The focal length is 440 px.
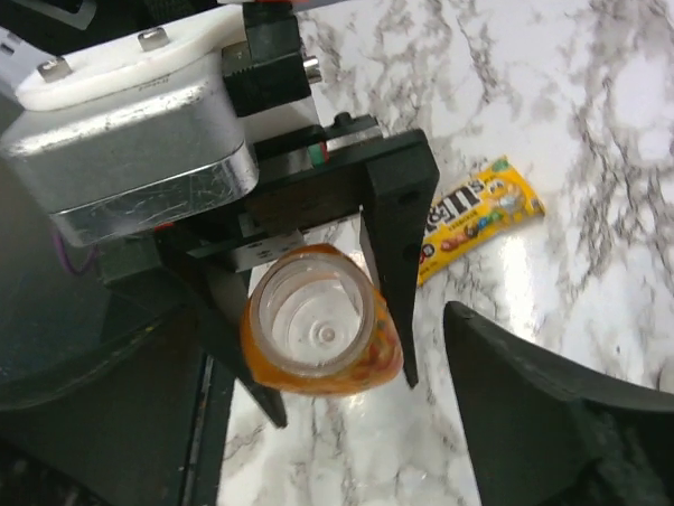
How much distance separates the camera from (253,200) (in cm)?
13.6

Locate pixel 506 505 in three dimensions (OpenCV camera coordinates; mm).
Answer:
(37, 55, 95)

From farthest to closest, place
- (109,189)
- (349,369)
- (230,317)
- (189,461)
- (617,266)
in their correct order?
(189,461), (617,266), (230,317), (349,369), (109,189)

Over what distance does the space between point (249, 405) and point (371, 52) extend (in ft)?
1.276

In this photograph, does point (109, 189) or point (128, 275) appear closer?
point (109, 189)

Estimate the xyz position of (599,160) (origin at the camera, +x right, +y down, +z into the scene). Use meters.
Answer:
(0.219, -0.077, 0.364)

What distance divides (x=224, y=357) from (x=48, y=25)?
14.7 centimetres

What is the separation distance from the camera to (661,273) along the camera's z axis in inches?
12.54

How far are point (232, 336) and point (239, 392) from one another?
9.29 inches

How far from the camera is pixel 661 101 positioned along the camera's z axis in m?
0.366

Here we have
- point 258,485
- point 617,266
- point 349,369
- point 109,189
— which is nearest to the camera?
point 109,189

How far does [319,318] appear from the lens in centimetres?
14.9

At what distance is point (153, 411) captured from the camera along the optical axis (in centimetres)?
11.3

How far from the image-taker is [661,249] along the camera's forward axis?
1.065 ft

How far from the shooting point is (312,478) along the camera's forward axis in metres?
0.340

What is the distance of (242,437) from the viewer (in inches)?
14.53

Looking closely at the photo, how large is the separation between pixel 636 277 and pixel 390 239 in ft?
0.869

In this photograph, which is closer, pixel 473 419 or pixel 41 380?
pixel 41 380

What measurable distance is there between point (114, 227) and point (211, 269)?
0.282 feet

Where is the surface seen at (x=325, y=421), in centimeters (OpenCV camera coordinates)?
(-1.0, 13.6, 35.3)

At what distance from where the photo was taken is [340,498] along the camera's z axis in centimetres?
32.8

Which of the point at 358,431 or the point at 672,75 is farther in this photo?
the point at 672,75

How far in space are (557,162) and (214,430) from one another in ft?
1.238
